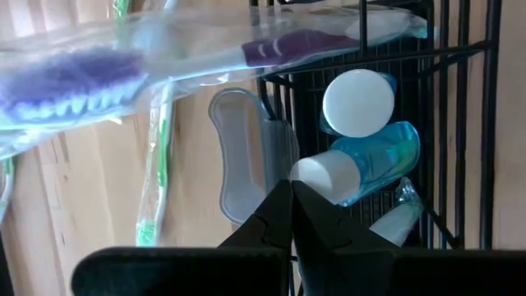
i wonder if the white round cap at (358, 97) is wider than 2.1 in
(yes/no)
no
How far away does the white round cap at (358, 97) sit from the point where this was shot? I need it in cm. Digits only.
9.0
